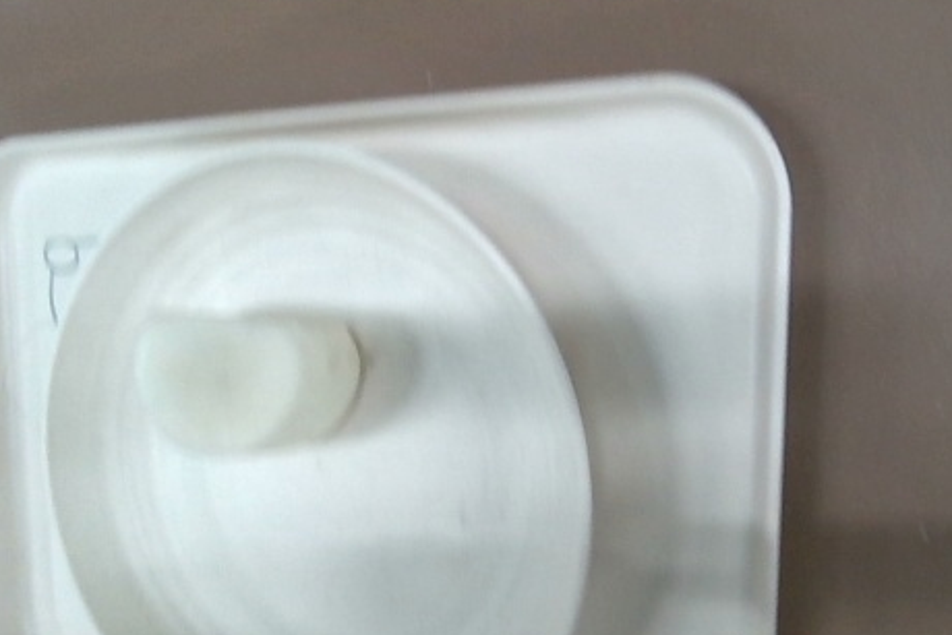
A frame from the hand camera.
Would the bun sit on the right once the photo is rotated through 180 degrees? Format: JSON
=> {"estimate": "yes"}
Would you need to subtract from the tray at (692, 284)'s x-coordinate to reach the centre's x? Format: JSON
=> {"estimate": "yes"}
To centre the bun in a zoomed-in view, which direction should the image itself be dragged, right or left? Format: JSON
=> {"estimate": "right"}
